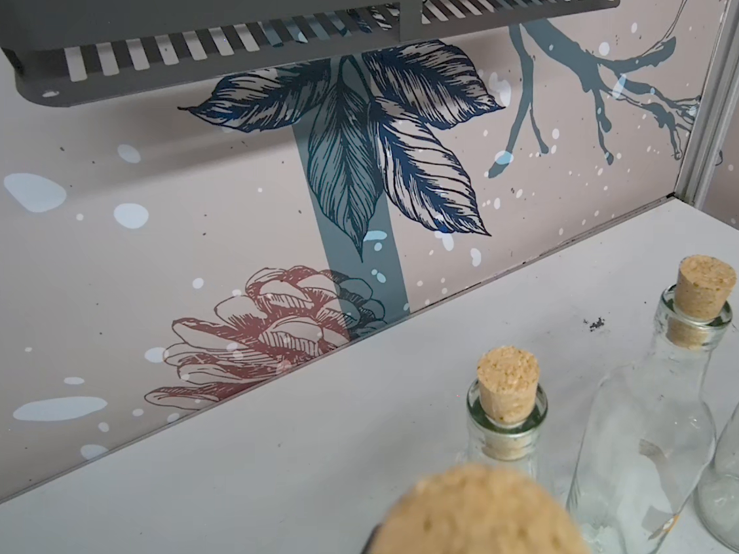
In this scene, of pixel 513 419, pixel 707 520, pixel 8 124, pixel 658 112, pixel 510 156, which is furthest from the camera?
pixel 658 112

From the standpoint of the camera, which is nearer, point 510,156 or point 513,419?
point 513,419

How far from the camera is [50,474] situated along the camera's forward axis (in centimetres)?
52.1

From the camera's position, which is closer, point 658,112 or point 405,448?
point 405,448

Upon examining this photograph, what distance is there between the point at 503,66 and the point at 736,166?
0.478m

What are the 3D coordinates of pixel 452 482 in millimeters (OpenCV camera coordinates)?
(14, 31, 69)

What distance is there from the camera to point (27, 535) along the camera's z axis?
1.476 ft

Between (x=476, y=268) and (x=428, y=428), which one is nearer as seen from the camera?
(x=428, y=428)

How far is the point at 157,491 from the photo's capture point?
45.6 centimetres

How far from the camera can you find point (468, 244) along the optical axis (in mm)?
603

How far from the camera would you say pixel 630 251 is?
23.70 inches

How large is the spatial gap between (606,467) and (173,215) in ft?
1.337

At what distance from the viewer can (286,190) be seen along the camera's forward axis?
18.82 inches

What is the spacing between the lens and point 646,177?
682 millimetres

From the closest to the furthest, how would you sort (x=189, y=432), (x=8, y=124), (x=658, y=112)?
(x=8, y=124) → (x=189, y=432) → (x=658, y=112)

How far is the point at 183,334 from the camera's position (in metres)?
0.508

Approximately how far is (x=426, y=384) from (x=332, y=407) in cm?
10.4

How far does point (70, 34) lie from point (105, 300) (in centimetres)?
28.3

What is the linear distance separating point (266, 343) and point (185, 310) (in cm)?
9.4

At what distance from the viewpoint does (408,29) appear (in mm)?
277

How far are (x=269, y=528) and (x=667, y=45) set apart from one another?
0.739 metres

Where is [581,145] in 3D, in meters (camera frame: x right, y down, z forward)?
(0.308, -0.179, 0.597)

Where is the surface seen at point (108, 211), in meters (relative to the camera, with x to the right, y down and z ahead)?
(-0.212, -0.050, 0.430)
